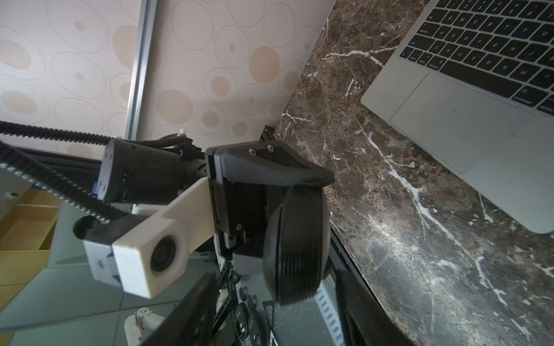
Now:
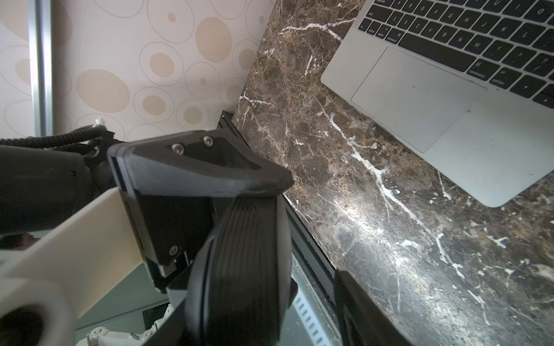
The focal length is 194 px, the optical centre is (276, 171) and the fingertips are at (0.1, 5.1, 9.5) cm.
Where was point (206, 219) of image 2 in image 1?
[259, 210]
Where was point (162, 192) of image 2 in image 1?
[242, 180]
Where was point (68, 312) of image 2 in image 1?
[186, 245]
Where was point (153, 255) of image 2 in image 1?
[226, 227]
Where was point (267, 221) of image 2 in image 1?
[316, 203]
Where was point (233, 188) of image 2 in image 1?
[291, 180]
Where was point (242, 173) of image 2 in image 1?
[298, 170]
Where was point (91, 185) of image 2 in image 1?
[182, 176]
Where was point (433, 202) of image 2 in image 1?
[473, 224]
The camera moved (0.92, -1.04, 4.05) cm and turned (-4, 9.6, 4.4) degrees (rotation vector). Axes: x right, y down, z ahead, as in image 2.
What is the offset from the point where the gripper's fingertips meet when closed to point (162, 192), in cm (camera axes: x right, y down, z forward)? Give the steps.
Match in image 1: (242, 180)
Lens distortion: small
With the camera's turn undone = (242, 180) rotated by (4, -9.6, -4.4) degrees = (208, 171)
Parallax in x = 208 - 162 = 46 px
Pixels from centre = 208 - 276 = -68 px
Depth = (focal length × move right - pixels from centre × move ahead) / parallax = (194 × 0.92 - (-68) × 4.05) / 46 = (178.48 - (-275.4)) / 46 = 453.88 / 46 = 9.9 cm
Right of the camera = (x - centre x) × depth / focal length = (162 - 276) × 9.9 / 194 = -5.8 cm
Down from the camera = (y - centre y) × depth / focal length = (192 - 171) × 9.9 / 194 = 1.1 cm
From the fingertips = (right, down, depth) - fingertips = (-5.8, 1.1, 9.9) - (0.1, 5.1, 9.5) = (-5.9, -4.0, 0.4) cm
Would closing now pinch that exact spot? no
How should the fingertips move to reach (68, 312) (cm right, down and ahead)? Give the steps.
Match in image 1: (186, 245)
Lens distortion: small
With the camera's turn undone = (186, 245) rotated by (4, -9.6, -4.4) degrees = (152, 244)
Parallax in x = 152 - 68 = 84 px
Pixels from centre = 152 - 276 = -124 px
Depth = (focal length × move right - pixels from centre × move ahead) / parallax = (194 × 0.92 - (-124) × 4.05) / 84 = (178.48 - (-502.2)) / 84 = 680.68 / 84 = 8.1 cm
Right of the camera ≈ -8.7 cm
Down from the camera ≈ 5.5 cm
From the fingertips = (right, down, depth) - fingertips = (-8.7, 5.5, 8.1) - (0.1, 5.1, 9.5) = (-8.8, 0.4, -1.4) cm
Would closing now pinch that exact spot? no
